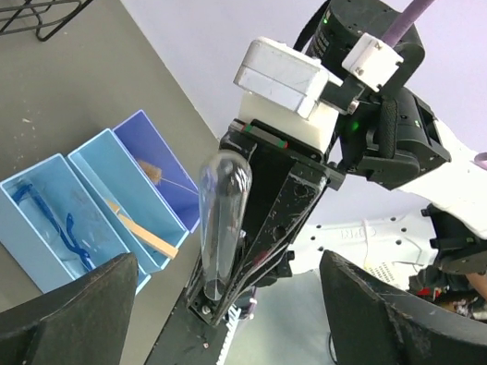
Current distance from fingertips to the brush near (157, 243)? 11.8in
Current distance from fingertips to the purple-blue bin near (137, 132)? 15.6in
